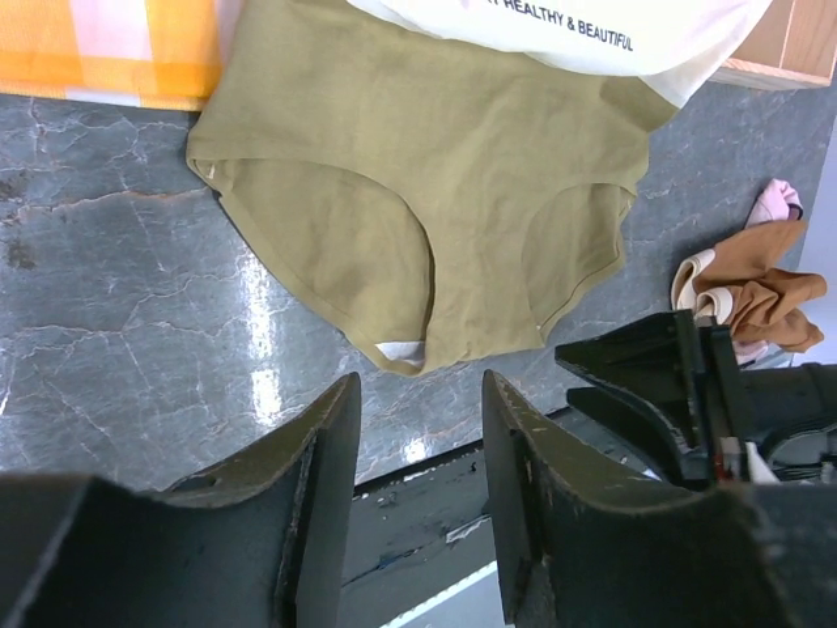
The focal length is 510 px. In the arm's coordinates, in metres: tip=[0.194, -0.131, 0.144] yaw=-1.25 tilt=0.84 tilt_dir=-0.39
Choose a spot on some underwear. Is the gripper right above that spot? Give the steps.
Underwear: pixel (437, 190)
Going straight down, the gripper lands at: (262, 293)
Offset right in the image ≈ 0.108 m
Offset up in the image ≈ 0.047 m
Image right, in the arm's axes = (cos(yaw), sin(yaw)) = (cos(-1.25), sin(-1.25)) = (0.315, -0.949)
Image up, in the arm's axes = (-sin(yaw), cos(yaw)) = (0.949, 0.315)
Move = offset right × image right + offset up × image up = 0.108 × (0.315, -0.949) + 0.047 × (0.949, 0.315) = (0.079, -0.088) m
New position = tip + move = (0.194, -0.131) + (0.079, -0.088) = (0.273, -0.219) m
Length of the move = √(0.079² + (-0.088)²) = 0.118 m
Lined up (within 0.02 m)? 0.118 ≥ 0.02, so no
